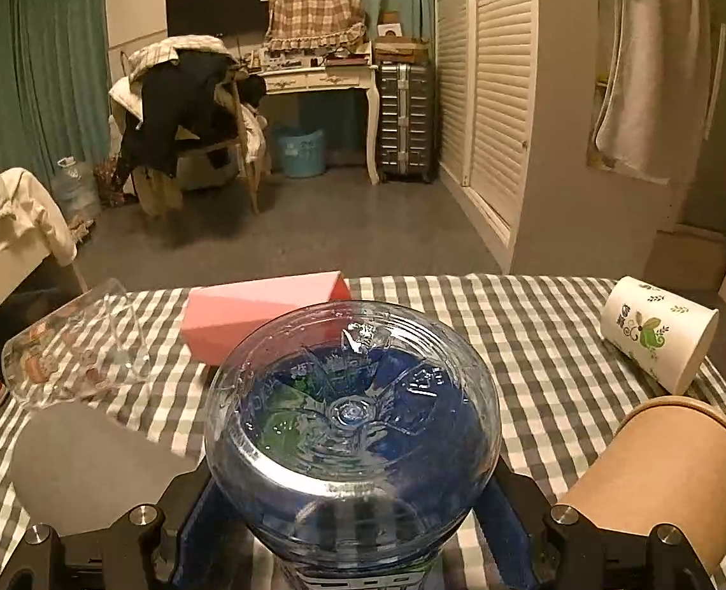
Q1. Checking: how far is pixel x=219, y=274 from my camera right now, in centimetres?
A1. About 141.8cm.

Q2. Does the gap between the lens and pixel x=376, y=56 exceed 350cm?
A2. Nope

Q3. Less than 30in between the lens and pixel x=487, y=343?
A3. Yep

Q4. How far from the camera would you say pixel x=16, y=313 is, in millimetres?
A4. 1135mm.

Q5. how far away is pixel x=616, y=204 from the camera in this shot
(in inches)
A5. 43.9in from the camera.

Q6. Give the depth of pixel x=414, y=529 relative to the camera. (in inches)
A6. Somewhere near 2.6in.

